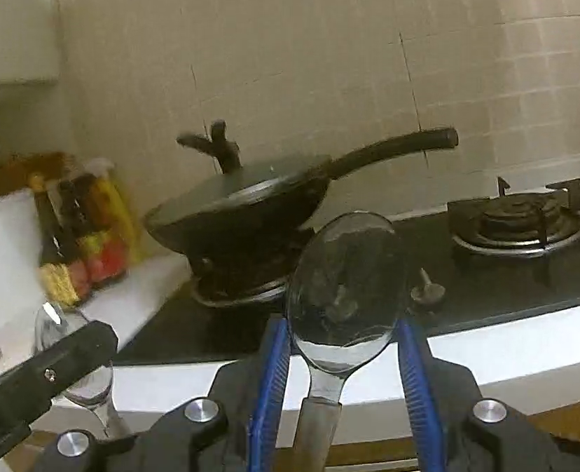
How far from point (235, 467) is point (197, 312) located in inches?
22.06

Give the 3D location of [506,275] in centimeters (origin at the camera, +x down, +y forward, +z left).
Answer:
(4.9, 47.3, -25.8)

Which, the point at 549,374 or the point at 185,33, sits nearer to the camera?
the point at 549,374

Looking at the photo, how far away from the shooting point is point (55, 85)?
0.942 metres

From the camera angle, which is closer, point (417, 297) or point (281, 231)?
point (417, 297)

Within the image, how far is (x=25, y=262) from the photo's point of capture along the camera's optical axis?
30.52 inches

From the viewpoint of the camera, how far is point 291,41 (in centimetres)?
82.7

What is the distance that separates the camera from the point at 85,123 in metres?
0.978

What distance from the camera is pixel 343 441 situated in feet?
1.184

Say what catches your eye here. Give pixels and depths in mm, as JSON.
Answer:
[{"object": "serving spoon", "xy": [345, 281], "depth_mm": 128}]

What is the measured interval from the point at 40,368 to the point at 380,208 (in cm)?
81.6

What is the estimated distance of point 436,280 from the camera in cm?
51.6

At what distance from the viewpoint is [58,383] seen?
0.468 ft

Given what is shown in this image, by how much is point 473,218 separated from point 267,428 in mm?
588

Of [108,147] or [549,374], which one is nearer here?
[549,374]

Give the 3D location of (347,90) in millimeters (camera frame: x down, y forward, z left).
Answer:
(-295, 835, -112)

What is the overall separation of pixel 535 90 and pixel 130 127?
0.907 meters

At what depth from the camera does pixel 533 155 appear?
788 mm
